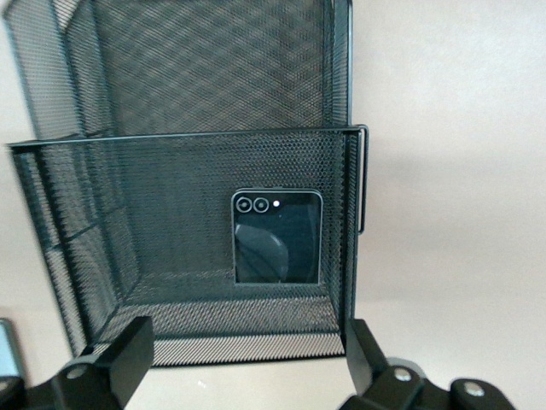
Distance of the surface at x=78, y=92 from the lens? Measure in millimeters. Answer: around 305 mm
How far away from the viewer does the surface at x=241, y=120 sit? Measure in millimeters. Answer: around 373 mm
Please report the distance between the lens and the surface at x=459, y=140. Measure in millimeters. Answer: around 388 mm
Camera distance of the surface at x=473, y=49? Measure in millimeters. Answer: around 358 mm
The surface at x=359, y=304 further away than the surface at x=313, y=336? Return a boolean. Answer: true
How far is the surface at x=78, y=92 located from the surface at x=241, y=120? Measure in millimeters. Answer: around 162 mm
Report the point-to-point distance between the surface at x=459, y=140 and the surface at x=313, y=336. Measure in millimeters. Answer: around 282 mm
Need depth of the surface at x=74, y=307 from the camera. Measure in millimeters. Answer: around 286 mm
